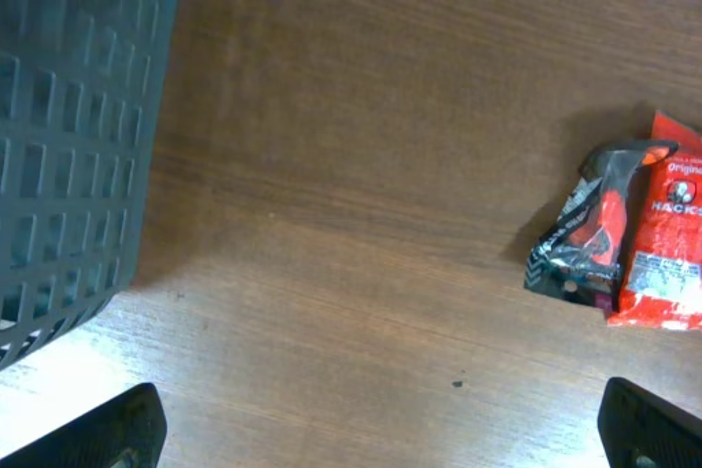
Please give the three-axis offset from the jaws to the grey basket seen at 56,62. left 0.167 meters, then up 0.058 meters, then forward 0.172 meters
